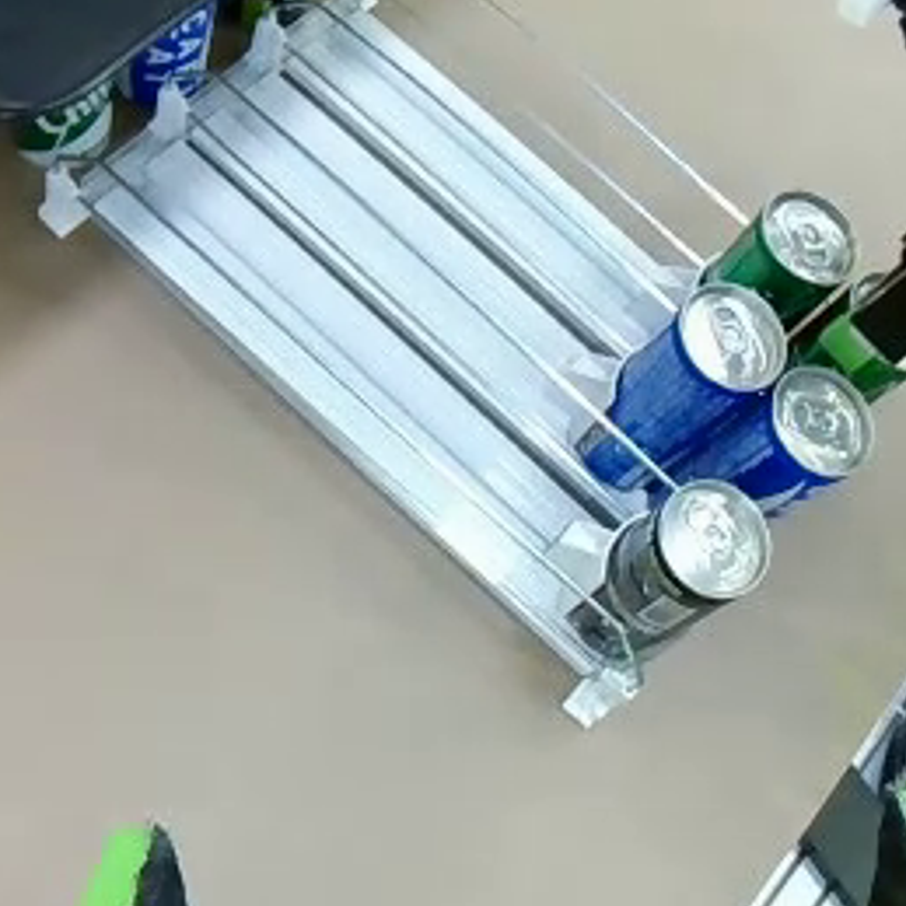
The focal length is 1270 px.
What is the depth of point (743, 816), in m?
0.618
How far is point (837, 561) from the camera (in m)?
0.683
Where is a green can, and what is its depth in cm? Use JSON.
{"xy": [792, 253], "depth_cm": 56.0}
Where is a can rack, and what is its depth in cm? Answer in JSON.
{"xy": [418, 218], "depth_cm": 67.4}
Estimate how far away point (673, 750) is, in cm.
62.0
